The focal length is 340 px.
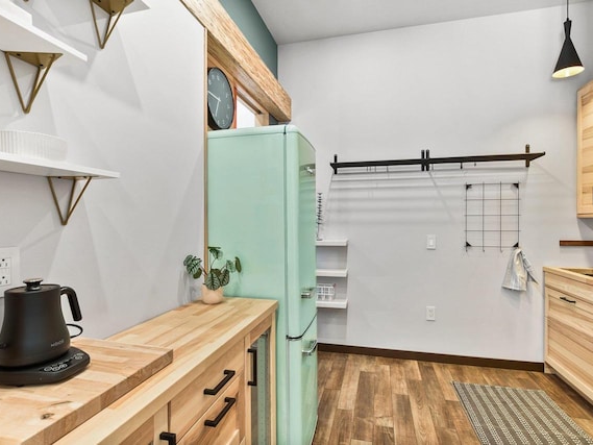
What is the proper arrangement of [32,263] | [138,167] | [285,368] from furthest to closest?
1. [285,368]
2. [138,167]
3. [32,263]

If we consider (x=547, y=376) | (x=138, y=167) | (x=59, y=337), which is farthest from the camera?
(x=547, y=376)

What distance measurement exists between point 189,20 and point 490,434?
9.63 ft

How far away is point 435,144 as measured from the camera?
3192mm

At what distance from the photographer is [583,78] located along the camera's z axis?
2910 mm

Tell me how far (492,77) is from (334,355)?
2.97 metres

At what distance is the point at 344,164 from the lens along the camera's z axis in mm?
3271

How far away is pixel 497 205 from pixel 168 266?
2836 millimetres

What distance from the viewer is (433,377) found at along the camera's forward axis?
9.31 ft

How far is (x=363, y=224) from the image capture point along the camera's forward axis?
3.34 m

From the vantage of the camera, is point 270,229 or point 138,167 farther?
point 270,229

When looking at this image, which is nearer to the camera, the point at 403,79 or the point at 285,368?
the point at 285,368

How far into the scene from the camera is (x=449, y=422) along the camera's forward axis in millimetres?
2200

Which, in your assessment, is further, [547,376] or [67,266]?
[547,376]

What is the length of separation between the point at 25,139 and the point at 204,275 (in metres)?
1.09

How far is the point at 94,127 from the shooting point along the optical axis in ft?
3.81

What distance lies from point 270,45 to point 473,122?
2.07 metres

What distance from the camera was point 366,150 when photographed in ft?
11.0

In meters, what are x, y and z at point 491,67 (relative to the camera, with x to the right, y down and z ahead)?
(1.76, -1.40, 3.08)

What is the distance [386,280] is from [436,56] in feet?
7.11

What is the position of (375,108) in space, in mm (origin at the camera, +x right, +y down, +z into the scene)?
(776, -1113, 3329)

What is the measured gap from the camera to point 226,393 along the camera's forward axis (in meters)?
1.16

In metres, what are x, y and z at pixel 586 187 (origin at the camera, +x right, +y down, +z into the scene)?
(2.37, -0.29, 2.79)
